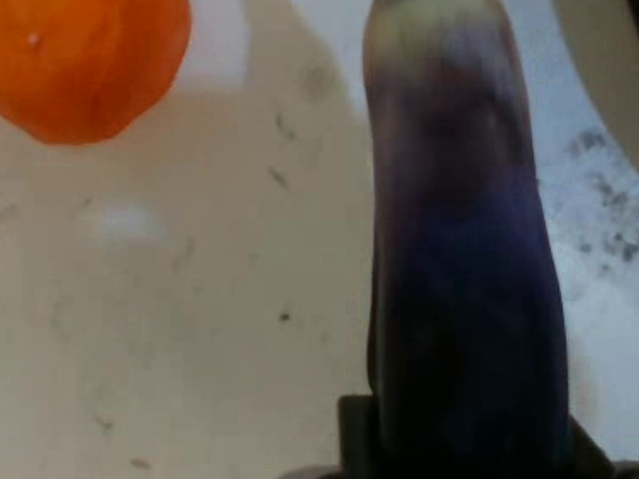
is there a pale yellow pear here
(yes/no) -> no
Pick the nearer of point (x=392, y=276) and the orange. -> Should be point (x=392, y=276).
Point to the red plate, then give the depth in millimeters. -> I can't see the red plate here.
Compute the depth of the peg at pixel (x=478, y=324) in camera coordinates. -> I don't see a peg.
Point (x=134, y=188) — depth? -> Its depth is about 268 mm.
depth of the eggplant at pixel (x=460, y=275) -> 153 mm, roughly.
